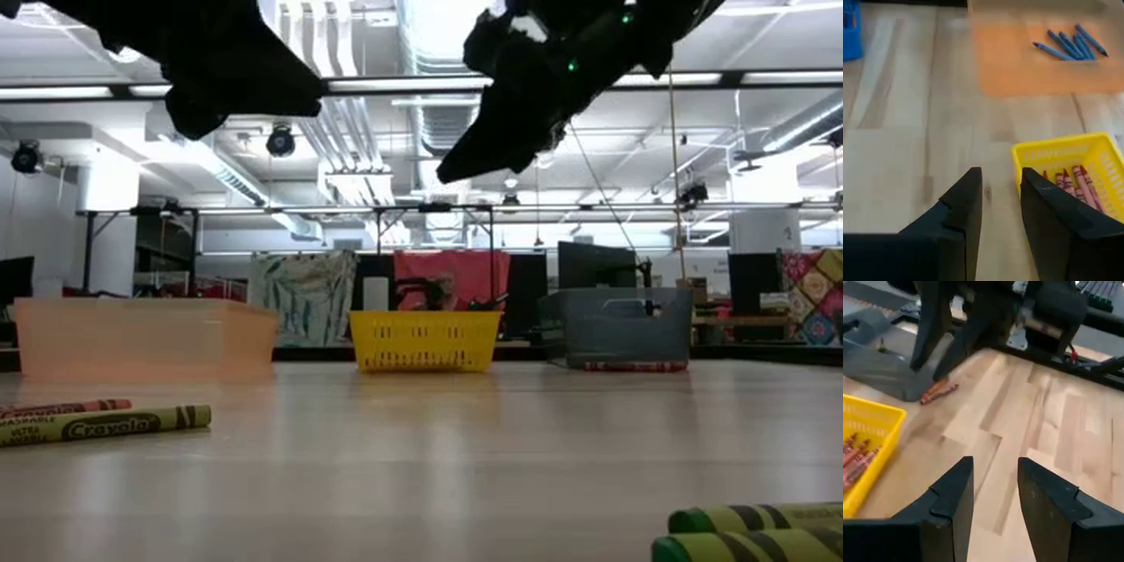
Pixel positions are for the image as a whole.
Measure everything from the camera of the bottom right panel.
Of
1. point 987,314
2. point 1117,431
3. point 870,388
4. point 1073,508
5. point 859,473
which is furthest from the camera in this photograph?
point 1117,431

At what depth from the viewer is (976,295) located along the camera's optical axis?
210 mm

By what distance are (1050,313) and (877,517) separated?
0.270m

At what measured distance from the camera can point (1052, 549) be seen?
7.2cm

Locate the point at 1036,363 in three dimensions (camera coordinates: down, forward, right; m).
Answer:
(-0.140, 0.614, 0.126)

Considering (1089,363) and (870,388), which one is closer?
(870,388)

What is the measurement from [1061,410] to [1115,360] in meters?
0.187

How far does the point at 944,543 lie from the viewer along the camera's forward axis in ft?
0.151

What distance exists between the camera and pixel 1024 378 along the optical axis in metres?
0.557

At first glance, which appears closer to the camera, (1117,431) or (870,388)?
(870,388)

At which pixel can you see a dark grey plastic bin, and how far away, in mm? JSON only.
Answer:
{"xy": [874, 352], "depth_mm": 383}

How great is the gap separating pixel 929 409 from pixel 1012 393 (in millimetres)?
172

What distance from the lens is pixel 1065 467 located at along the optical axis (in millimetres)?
390

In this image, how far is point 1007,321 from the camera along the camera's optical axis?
203 millimetres

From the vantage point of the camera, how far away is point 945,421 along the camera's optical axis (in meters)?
0.415

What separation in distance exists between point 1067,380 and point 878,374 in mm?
401

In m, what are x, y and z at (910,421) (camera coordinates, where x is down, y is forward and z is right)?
(-0.001, 0.401, -0.117)

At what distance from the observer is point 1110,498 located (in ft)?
1.187
